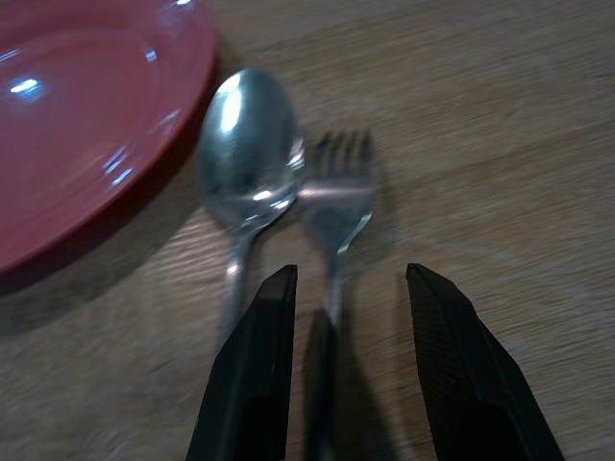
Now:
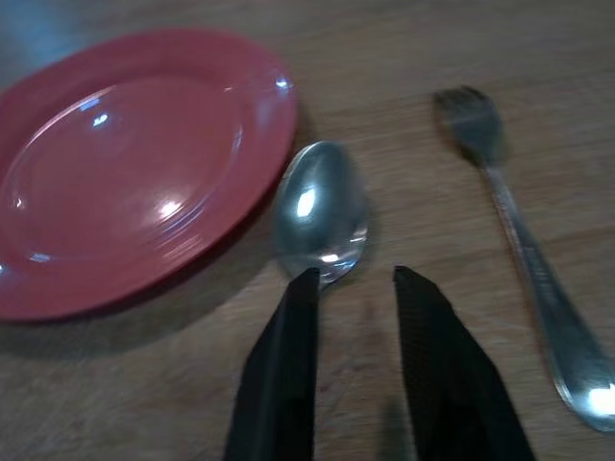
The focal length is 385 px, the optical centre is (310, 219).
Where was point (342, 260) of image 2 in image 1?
[277, 198]
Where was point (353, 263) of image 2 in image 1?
[289, 200]
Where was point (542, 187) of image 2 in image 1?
[494, 100]
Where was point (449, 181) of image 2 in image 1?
[392, 104]
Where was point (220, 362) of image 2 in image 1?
[139, 329]
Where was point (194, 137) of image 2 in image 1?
[107, 89]
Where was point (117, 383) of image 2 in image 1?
[19, 368]
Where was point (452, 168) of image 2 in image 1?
[395, 91]
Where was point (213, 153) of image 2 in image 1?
[126, 101]
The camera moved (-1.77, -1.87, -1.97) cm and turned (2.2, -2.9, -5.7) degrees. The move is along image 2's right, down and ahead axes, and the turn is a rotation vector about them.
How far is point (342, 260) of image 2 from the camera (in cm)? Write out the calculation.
Match in image 1: (277, 198)
Lens distortion: small
Without the rotation = (277, 198) rotated by (-2.2, 2.9, 5.7) degrees = (298, 211)
Disparity in y = 211 - 260 = -49 px
Pixels from centre = 211 - 219 = -8 px
Depth = (focal length · move down - pixels from centre · move ahead) / disparity = (385 · (-1.87) - (-8) · (-1.97)) / (-49) = (-719.95 - 15.76) / (-49) = -735.71 / (-49) = 15.0 cm
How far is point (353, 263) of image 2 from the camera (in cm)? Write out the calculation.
Match in image 1: (289, 200)
Lens distortion: small
Without the rotation = (289, 200) rotated by (-2.2, 2.9, 5.7) degrees = (310, 214)
Disparity in y = 214 - 263 = -49 px
Pixels from centre = 214 - 219 = -5 px
Depth = (focal length · move down - pixels from centre · move ahead) / disparity = (385 · (-1.87) - (-5) · (-1.97)) / (-49) = (-719.95 - 9.85) / (-49) = -729.8 / (-49) = 14.9 cm
